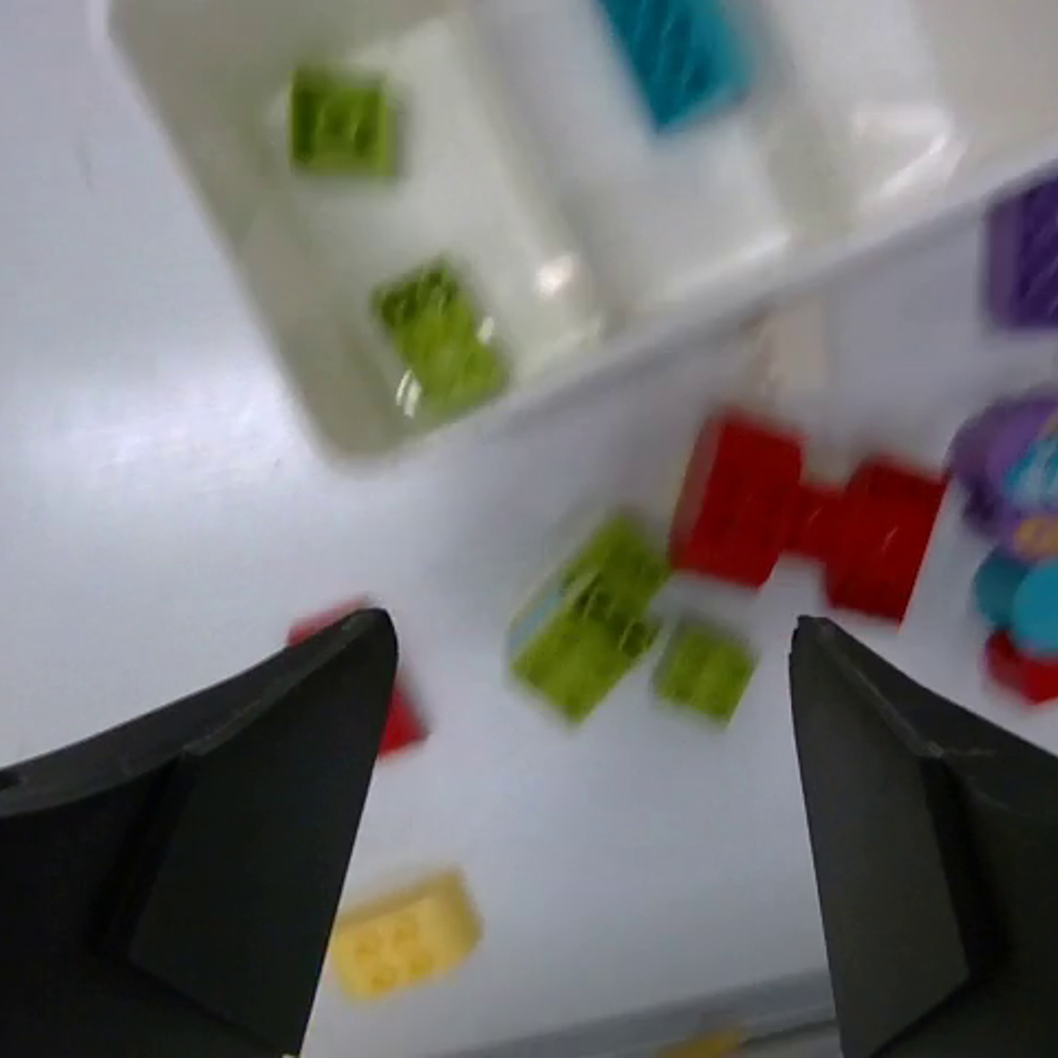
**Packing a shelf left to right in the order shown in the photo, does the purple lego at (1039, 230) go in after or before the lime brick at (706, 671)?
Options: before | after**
after

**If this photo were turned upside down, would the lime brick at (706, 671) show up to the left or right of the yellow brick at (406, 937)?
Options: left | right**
left

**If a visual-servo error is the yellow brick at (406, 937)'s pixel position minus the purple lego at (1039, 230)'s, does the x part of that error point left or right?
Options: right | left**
left

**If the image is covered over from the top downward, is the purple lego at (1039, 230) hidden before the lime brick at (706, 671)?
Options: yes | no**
yes

